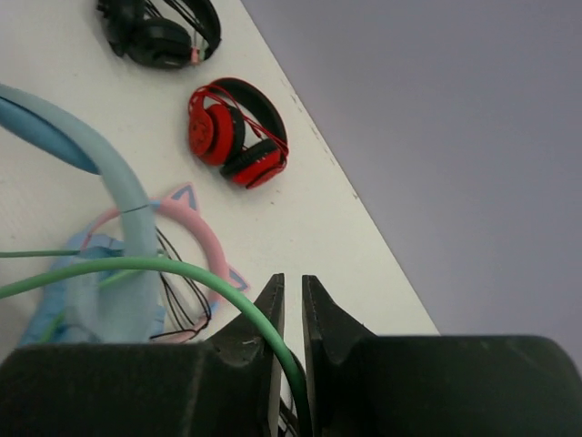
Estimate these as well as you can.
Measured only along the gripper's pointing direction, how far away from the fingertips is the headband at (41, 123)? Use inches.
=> about 2.4in
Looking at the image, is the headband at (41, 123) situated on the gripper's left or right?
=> left
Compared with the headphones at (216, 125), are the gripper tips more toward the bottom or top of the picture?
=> bottom
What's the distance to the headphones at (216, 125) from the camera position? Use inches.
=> about 18.9in
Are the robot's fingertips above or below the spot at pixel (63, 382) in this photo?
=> above
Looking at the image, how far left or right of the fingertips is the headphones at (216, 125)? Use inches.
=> left by 4.0in
